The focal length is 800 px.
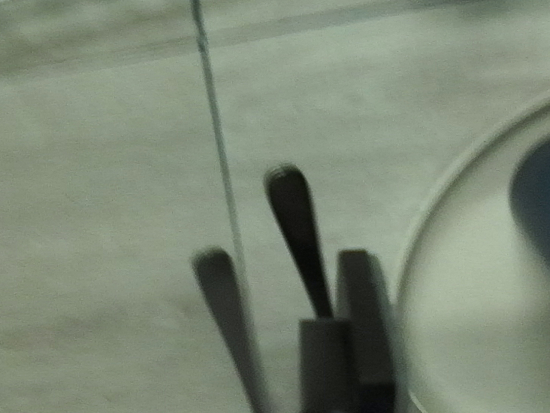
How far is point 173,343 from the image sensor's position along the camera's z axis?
1.472 feet

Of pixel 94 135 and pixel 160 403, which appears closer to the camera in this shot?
pixel 94 135

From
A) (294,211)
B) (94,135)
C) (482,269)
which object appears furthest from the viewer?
(482,269)

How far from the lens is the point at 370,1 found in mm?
387

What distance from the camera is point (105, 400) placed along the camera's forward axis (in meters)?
0.46

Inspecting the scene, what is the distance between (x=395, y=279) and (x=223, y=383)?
0.12 metres

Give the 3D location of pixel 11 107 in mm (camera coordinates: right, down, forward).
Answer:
(-122, -46, 385)

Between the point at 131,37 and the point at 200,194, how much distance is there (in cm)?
8.4

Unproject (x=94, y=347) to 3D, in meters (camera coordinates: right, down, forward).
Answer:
(-0.099, 0.078, 0.443)

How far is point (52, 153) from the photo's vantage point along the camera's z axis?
1.301 ft

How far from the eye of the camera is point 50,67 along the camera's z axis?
0.38 meters

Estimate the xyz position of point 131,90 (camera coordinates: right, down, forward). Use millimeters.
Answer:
(-67, -54, 389)

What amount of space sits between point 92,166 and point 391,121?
0.15 metres

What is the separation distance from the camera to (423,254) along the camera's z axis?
441 mm

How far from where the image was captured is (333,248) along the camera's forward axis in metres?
0.44

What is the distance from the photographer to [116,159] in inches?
15.81

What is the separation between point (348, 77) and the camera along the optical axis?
15.76 inches

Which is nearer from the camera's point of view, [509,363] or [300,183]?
[300,183]

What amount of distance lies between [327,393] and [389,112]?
0.30 metres

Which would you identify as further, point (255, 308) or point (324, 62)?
point (255, 308)

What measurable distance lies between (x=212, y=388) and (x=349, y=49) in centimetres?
20.6

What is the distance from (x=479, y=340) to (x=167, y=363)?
0.18 metres

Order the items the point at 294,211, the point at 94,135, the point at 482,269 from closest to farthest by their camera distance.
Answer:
1. the point at 94,135
2. the point at 294,211
3. the point at 482,269
